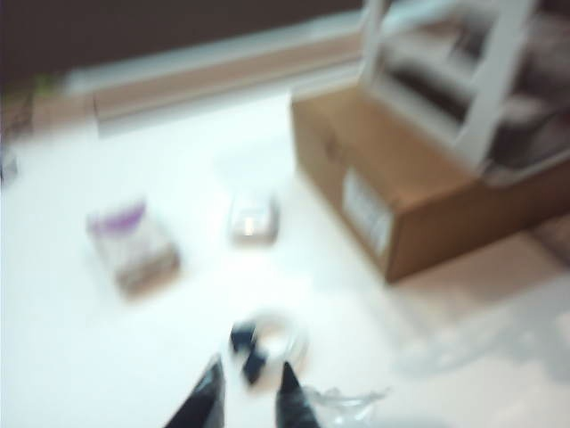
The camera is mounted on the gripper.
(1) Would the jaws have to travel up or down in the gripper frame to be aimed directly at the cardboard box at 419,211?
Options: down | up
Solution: down
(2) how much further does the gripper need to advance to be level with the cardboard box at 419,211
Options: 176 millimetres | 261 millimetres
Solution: 176 millimetres
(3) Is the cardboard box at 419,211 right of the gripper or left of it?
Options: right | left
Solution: right
